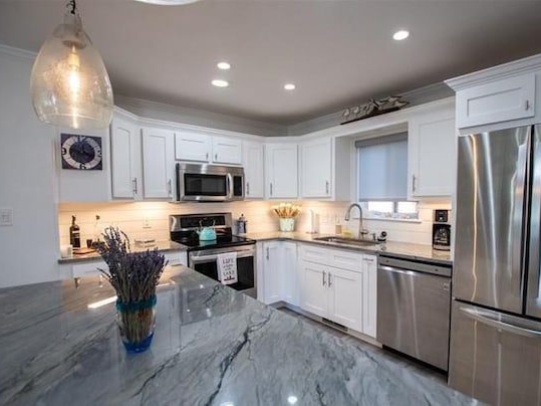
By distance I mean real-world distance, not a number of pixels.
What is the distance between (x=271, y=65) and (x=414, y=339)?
2545 millimetres

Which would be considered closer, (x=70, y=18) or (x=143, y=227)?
(x=70, y=18)

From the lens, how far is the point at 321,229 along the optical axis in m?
4.04

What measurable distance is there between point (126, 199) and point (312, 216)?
2.32m

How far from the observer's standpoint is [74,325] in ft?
3.92

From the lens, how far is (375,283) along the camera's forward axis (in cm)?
265

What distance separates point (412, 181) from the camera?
2672mm

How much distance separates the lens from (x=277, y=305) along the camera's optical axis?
3.81 m

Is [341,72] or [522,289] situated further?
[341,72]

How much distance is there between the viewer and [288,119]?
415cm

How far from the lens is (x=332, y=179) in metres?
3.54

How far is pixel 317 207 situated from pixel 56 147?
294cm

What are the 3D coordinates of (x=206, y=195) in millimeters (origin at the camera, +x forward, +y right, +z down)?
(3460, -735, -87)

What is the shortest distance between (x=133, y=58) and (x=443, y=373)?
3488mm

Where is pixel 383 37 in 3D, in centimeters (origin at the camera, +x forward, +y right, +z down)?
(196, 77, -112)

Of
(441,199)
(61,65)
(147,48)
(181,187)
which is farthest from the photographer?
(181,187)

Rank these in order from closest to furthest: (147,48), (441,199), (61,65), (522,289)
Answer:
(61,65) → (522,289) → (147,48) → (441,199)

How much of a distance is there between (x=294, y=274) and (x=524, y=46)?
9.73ft

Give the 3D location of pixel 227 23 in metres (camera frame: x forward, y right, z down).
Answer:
(1.84, -0.26, -1.11)

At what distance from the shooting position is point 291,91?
3039mm

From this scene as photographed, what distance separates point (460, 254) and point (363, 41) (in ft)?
5.32

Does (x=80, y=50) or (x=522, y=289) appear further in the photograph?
(x=522, y=289)

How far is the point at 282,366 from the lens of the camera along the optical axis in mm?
856
